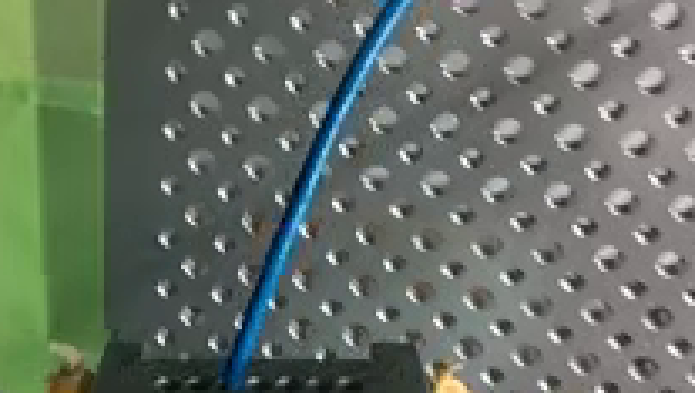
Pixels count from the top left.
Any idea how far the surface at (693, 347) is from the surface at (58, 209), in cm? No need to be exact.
approx. 23 cm
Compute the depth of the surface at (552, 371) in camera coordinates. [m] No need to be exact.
approx. 0.37 m
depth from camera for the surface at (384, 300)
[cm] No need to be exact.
approx. 36 cm
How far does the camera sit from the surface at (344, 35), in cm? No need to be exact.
approx. 33 cm
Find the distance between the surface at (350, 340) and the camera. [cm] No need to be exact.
approx. 37 cm
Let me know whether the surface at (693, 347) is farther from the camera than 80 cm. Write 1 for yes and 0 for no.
0
